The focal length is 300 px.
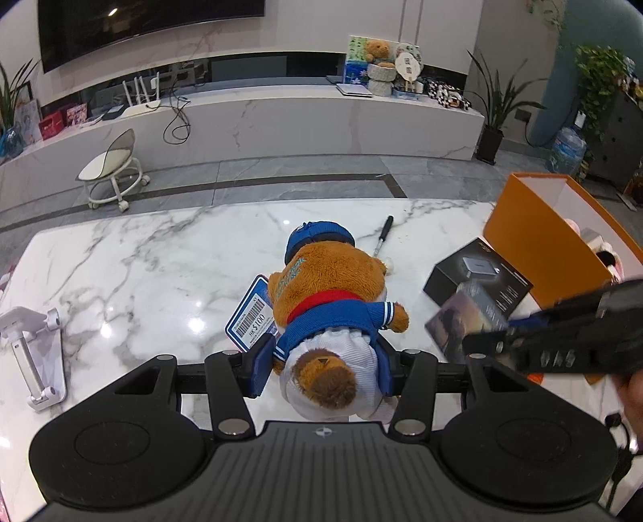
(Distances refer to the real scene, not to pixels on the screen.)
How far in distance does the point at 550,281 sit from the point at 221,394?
41.2 cm

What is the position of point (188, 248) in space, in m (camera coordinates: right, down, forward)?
(-0.178, -0.027, 0.368)

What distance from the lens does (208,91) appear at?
1.257 metres

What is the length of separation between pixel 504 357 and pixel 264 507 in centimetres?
16.5

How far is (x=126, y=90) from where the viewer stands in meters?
1.053

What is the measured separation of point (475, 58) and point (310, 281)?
1965 mm

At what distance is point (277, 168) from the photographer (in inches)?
51.40

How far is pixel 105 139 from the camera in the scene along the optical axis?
106.5 cm

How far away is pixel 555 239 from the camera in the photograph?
0.298 meters

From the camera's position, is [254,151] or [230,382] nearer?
[230,382]

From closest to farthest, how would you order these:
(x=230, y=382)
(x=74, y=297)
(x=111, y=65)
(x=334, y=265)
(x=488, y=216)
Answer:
(x=230, y=382)
(x=334, y=265)
(x=74, y=297)
(x=488, y=216)
(x=111, y=65)

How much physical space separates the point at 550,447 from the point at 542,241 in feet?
1.224

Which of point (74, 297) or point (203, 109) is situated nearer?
point (74, 297)

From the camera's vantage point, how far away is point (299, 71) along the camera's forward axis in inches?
52.35

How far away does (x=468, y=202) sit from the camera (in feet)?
1.618

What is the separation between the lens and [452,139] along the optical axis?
4.788 feet

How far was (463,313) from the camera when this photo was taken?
0.209 meters

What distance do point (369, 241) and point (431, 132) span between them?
1333mm

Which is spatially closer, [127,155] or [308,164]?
[127,155]

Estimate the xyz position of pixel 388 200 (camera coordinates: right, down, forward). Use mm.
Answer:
(106, -110, 471)

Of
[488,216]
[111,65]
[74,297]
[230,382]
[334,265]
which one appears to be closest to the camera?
[230,382]

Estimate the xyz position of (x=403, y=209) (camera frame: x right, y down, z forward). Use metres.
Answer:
(0.127, -0.093, 0.456)

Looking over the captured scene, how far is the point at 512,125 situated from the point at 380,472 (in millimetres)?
2431
